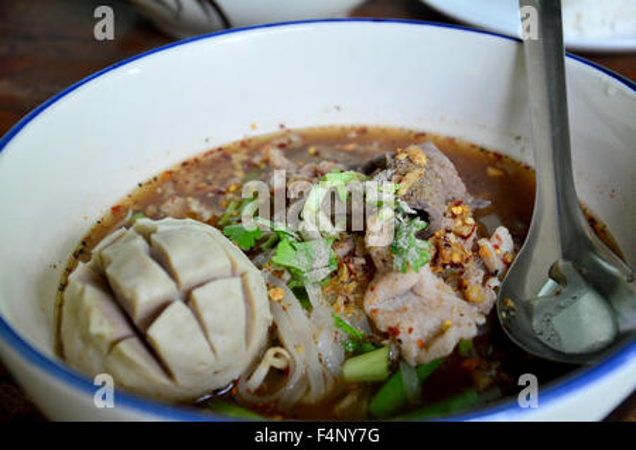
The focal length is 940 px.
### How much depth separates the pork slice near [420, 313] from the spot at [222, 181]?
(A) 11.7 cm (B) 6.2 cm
(B)

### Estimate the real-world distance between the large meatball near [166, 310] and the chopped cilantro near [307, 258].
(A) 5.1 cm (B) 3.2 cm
(A)

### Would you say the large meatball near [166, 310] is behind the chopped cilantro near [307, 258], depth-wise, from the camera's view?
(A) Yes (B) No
(B)

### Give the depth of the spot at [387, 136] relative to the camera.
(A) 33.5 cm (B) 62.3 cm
(A)

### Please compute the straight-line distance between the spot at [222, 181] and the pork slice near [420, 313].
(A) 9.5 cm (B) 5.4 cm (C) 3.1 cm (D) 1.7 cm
(A)

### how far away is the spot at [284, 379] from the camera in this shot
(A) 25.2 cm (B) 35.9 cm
(A)

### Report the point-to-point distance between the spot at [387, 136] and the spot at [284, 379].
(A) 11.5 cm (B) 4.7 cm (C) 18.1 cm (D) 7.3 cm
(A)

